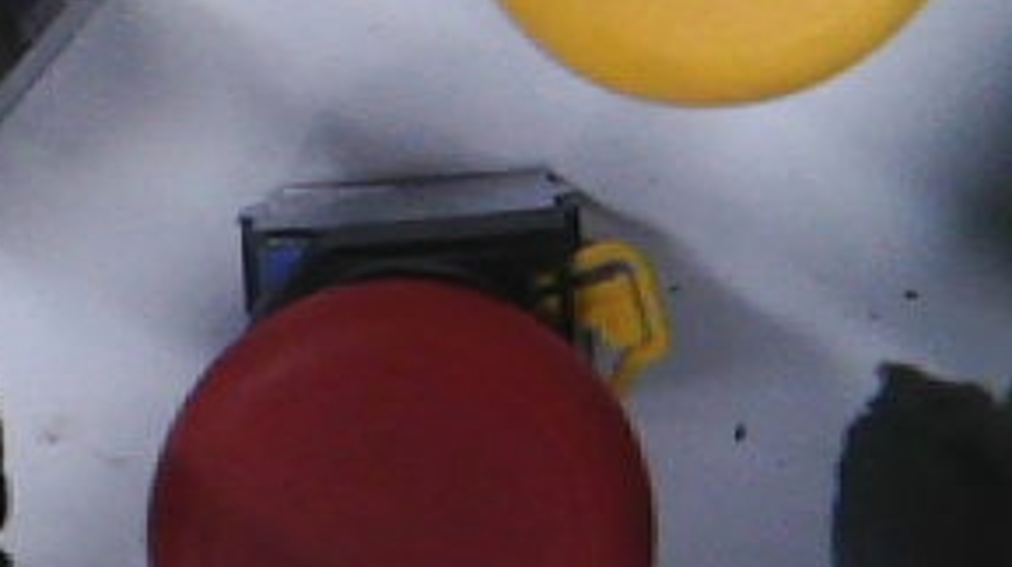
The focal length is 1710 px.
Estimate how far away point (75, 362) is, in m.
0.204
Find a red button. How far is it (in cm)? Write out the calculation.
Pixel: (404, 526)
Opposite edges: (152, 532), (653, 532)
Apparent size = 653 - 152 = 501 px
Real size ≈ 3.8 cm
Distance = focal length × real size / apparent size = 1710 × 3.8 / 501 = 13.0 cm
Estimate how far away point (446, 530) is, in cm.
12.8
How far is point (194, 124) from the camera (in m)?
0.200
